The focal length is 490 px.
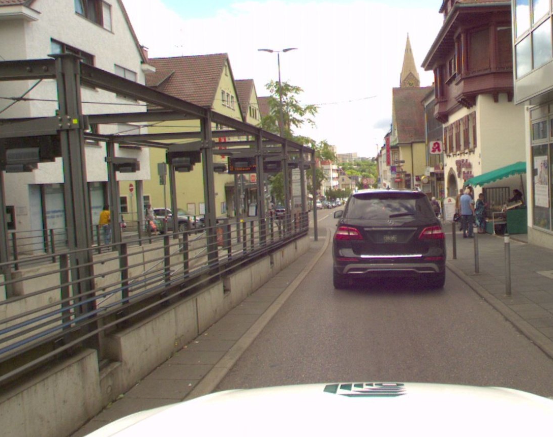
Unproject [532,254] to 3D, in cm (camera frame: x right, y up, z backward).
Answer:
(621, -87, -1103)

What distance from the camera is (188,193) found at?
128 ft

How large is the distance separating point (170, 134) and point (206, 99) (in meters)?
29.4

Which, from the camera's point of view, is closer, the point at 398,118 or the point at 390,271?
the point at 390,271

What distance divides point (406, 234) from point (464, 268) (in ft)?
9.78

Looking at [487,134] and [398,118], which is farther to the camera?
[398,118]

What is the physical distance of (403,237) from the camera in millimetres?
7612

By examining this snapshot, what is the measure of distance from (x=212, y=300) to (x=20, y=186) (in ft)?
49.9

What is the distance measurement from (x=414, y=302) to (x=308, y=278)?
303 cm

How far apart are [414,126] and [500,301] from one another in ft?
168

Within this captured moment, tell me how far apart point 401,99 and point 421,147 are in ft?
22.9

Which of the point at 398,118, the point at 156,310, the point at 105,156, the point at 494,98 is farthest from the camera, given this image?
the point at 398,118

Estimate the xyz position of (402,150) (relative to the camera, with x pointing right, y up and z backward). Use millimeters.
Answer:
(14747, 7587, -54075)

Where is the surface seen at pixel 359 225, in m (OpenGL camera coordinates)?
(1.38, -0.11, -7.70)

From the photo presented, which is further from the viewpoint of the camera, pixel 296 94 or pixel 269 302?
pixel 296 94

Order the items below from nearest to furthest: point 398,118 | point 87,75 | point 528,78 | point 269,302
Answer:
point 87,75
point 269,302
point 528,78
point 398,118

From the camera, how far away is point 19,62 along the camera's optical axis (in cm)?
390

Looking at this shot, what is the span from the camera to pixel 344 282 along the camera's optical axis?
27.4 feet

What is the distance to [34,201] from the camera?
19.4m

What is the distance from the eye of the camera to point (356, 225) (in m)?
7.76

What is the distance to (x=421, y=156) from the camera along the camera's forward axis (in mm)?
53733

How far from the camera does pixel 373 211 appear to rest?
27.0 feet

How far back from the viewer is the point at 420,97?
186ft
